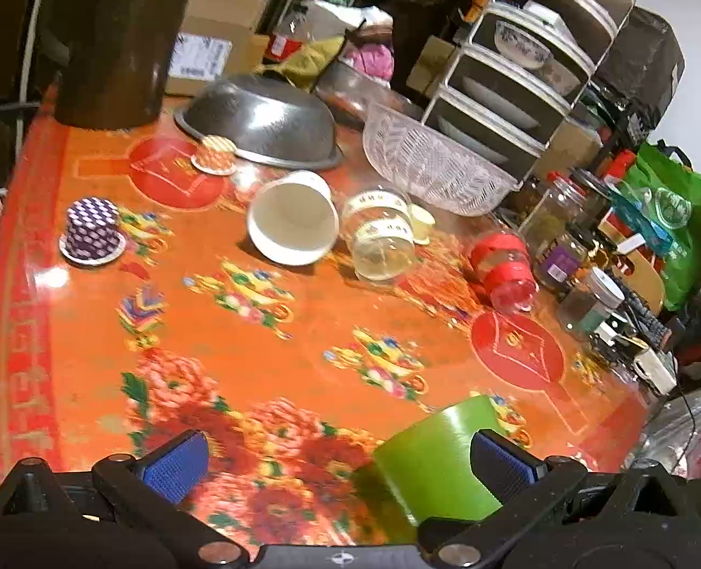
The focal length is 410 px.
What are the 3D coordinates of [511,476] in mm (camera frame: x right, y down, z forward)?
(48, 55, 102)

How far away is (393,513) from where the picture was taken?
7.99 inches

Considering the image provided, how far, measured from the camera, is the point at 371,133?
0.520m

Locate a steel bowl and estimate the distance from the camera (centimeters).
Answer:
[262, 117], 47.2 centimeters

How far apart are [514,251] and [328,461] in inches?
12.36

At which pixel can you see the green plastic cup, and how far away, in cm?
[434,465], 16.8 cm

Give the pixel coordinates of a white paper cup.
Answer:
(294, 218)

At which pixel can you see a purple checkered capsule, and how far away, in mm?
(93,226), 229 mm

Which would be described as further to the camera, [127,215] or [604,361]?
[604,361]

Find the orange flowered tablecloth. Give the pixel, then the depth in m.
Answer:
(284,335), 0.276 m

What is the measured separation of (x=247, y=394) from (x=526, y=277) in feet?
1.030

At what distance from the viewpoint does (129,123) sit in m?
0.424

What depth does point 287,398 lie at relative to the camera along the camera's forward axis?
23.6 cm

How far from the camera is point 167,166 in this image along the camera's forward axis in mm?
386

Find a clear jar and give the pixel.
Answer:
[382, 240]

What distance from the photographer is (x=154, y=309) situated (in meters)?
0.242

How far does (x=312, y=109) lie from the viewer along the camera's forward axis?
514mm

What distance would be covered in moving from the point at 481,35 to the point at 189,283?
645mm

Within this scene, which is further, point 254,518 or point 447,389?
point 447,389

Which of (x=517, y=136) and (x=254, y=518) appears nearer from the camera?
(x=254, y=518)

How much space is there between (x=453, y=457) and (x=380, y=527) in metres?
0.068

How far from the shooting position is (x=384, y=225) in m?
0.338

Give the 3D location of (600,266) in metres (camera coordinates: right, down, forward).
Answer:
(0.440, -0.045, 0.619)
